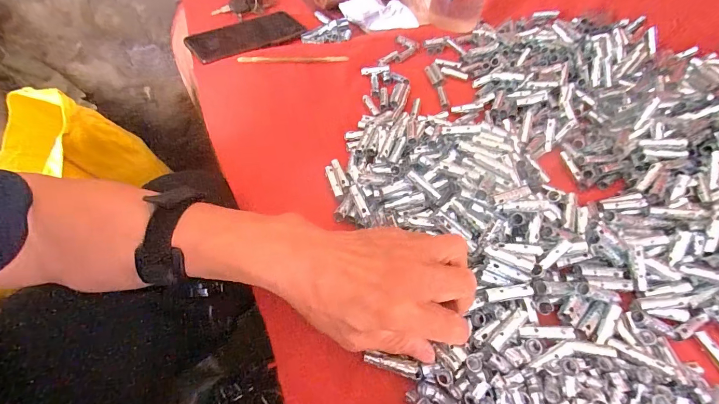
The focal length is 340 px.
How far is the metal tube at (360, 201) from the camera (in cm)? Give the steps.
Edges: (352, 185), (366, 217)
Actual size: about 3.3 cm
Apparent size = sqrt((366 - 352)^2 + (217 - 185)^2) = 35 px
Distance from the camera = focal length * actual size / apparent size = 340 * 3.3 / 35 = 32.1 cm
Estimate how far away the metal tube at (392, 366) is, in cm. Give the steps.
Edges: (364, 354), (421, 374)
Actual size: about 4.4 cm
Apparent size = sqrt((421 - 364)^2 + (374 - 354)^2) = 60 px
Distance from the camera = focal length * actual size / apparent size = 340 * 4.4 / 60 = 24.9 cm
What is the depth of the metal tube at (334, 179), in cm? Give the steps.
Edges: (326, 165), (340, 196)
Actual size: about 3.4 cm
Apparent size = sqrt((340 - 326)^2 + (196 - 165)^2) = 34 px
Distance from the camera = focal length * actual size / apparent size = 340 * 3.4 / 34 = 34.0 cm
